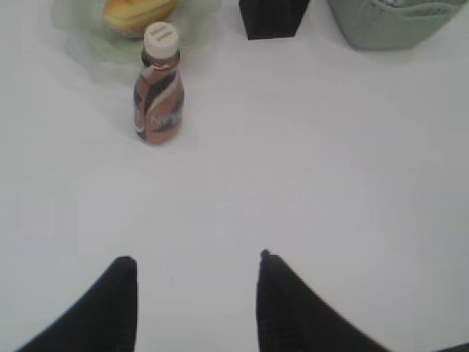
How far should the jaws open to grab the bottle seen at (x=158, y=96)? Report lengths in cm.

5.0 cm

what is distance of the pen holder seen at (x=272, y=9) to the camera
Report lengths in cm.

57.1 cm

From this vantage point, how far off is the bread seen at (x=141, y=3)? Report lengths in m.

0.536 m

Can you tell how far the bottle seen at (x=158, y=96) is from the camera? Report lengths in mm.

450 mm

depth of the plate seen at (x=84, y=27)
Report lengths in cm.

58.1 cm

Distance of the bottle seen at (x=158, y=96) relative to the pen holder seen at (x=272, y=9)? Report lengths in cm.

23.1 cm

